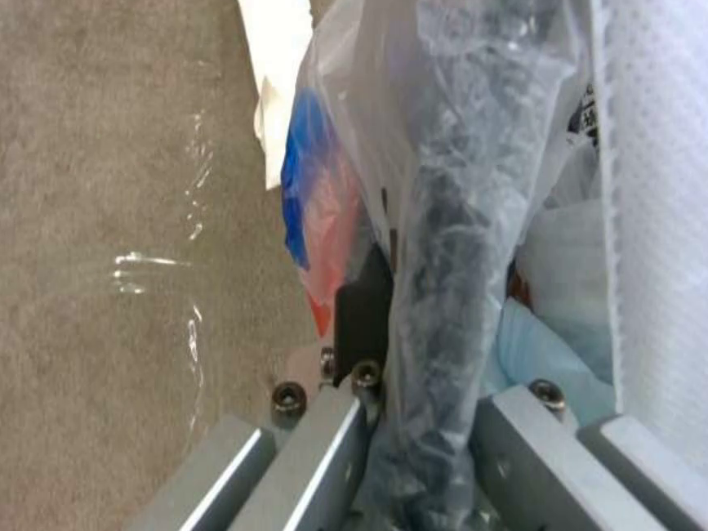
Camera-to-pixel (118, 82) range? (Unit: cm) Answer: Around 46.7 cm.
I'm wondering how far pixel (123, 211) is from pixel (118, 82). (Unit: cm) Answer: Around 12.1 cm.
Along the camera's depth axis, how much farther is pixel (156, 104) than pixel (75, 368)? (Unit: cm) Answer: Around 6.4 cm.
